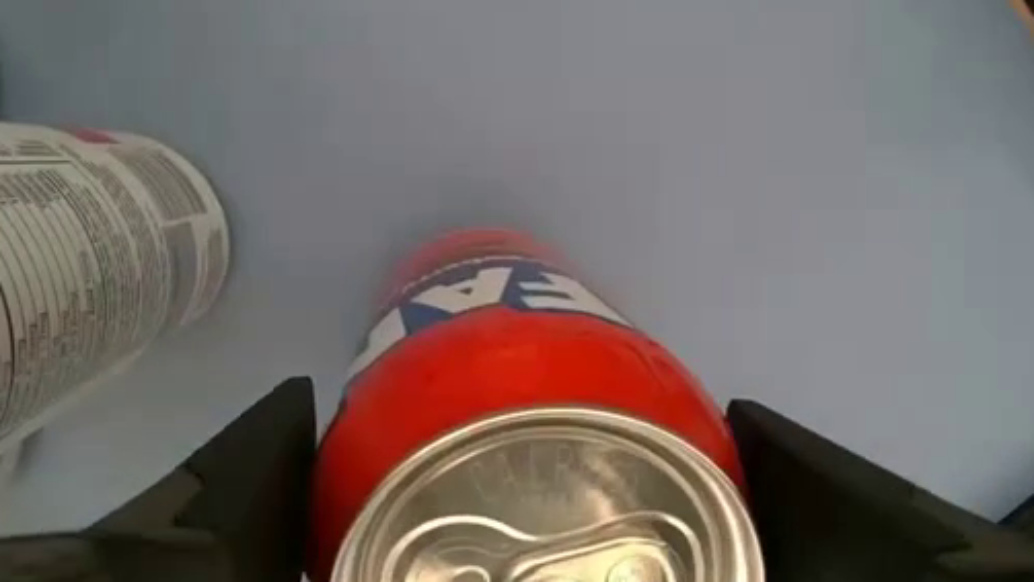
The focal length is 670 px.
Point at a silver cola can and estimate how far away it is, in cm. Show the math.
Location: (549, 564)
Edges: (342, 547), (759, 547)
Size in pixels = 759 - 342 = 417 px
Physical size ≈ 5.2 cm
Distance = focal length × physical size / size in pixels = 670 × 5.2 / 417 = 8.4 cm
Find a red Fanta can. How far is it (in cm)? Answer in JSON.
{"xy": [527, 504], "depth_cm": 8.0}
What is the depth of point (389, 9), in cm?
14.6
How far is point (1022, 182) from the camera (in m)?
0.16
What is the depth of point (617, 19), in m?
0.15
